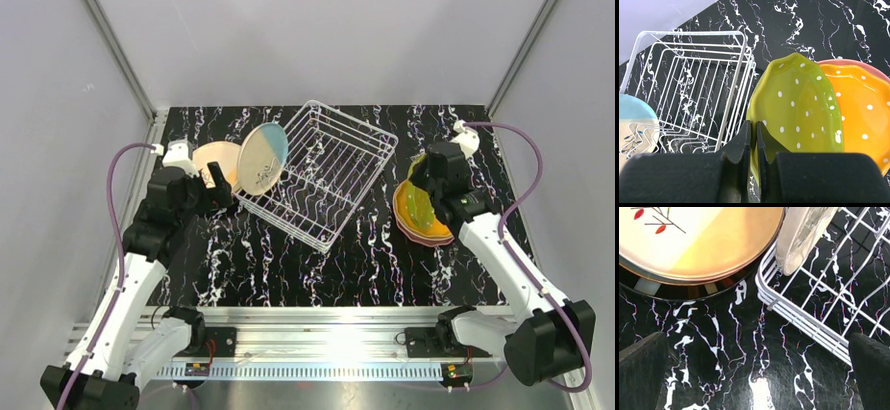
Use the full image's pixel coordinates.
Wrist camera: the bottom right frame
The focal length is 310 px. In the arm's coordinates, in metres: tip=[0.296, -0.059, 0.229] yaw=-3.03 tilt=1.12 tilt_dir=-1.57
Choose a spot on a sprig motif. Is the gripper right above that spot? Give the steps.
Sprig motif: pixel (657, 208)
Where the gripper would land: (720, 363)
Gap right in the picture ≈ -0.077 m
Gap up in the picture ≈ 0.153 m
Picture right, in the arm's axes = (cos(yaw), sin(yaw)) = (cos(-3.03), sin(-3.03)) = (-0.994, -0.111)
Picture up, in the arm's axes = (-sin(yaw), cos(yaw)) = (0.111, -0.994)
Move = gap right × picture right + gap up × picture up = -0.077 × (-0.994, -0.111) + 0.153 × (0.111, -0.994) = (0.094, -0.144) m
Target = tip + move = (0.296, -0.059) + (0.094, -0.144) = (0.390, -0.203) m
Distance to move = √(0.094² + (-0.144)²) = 0.172 m
Lined up (within 0.02 m)? 0.172 ≥ 0.02, so no
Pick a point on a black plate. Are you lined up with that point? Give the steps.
Black plate: pixel (652, 285)
Where the gripper would land: (720, 363)
Gap right in the picture ≈ -0.078 m
Gap up in the picture ≈ 0.077 m
Picture right, in the arm's axes = (cos(yaw), sin(yaw)) = (cos(-3.03), sin(-3.03)) = (-0.994, -0.111)
Picture up, in the arm's axes = (-sin(yaw), cos(yaw)) = (0.111, -0.994)
Move = gap right × picture right + gap up × picture up = -0.078 × (-0.994, -0.111) + 0.077 × (0.111, -0.994) = (0.086, -0.068) m
Target = tip + move = (0.296, -0.059) + (0.086, -0.068) = (0.382, -0.127) m
Distance to move = √(0.086² + (-0.068)²) = 0.110 m
Lined up (within 0.02 m)? 0.110 ≥ 0.02, so no
